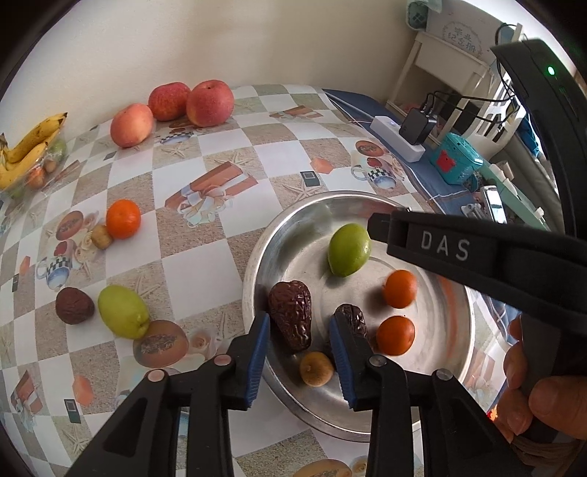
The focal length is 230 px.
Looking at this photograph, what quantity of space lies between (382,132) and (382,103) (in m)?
0.293

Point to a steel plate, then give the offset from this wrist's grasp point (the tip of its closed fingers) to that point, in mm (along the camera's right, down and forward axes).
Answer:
[257, 264], offset (-29, -31, 32)

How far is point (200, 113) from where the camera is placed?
249 millimetres

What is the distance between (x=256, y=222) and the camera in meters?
0.218

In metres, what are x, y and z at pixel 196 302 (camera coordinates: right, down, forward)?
(-0.083, 0.036, 0.171)

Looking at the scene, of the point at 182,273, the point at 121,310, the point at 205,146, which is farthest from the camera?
the point at 205,146

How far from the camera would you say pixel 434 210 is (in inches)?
11.23

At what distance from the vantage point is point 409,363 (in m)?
0.178

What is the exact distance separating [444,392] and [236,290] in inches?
6.48

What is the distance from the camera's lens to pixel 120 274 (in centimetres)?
16.3

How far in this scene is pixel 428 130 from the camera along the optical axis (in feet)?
0.986

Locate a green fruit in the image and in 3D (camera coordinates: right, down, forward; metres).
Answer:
(348, 249), at (0.043, -0.008, 0.187)

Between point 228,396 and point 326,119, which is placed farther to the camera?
point 326,119

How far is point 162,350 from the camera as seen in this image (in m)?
0.146

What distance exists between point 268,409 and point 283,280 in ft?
0.355

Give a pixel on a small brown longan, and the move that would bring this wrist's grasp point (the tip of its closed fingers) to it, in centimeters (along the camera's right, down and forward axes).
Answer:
(316, 369), offset (1.3, 4.2, 1.3)

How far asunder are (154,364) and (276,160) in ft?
0.825

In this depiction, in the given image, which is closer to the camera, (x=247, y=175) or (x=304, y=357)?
(x=304, y=357)

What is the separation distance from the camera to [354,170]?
0.925 feet

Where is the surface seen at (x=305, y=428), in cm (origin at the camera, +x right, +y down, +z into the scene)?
(0.6, 13.2, 13.9)

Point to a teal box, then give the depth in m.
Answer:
[460,160], 0.304 m

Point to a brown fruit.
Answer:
(74, 305)

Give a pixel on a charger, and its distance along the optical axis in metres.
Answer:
[419,126], 0.295 metres
